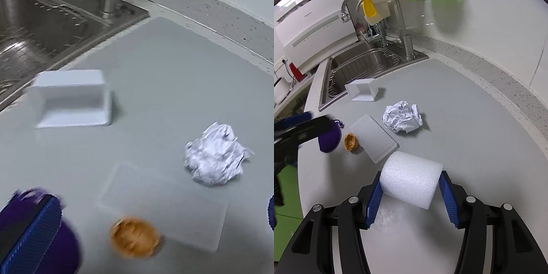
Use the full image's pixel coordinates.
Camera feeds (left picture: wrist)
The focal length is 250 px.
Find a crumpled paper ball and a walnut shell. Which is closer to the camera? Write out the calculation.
Crumpled paper ball: pixel (217, 159), depth ≈ 20.0 cm
Walnut shell: pixel (136, 237), depth ≈ 18.0 cm
Depths: 18.0 < 20.0
Closer: walnut shell
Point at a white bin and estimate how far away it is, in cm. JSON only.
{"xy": [73, 99], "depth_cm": 23.0}
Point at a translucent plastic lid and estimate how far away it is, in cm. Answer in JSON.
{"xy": [162, 209], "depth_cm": 20.7}
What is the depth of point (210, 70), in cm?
33.9
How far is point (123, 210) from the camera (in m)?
0.200
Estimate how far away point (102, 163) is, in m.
0.223
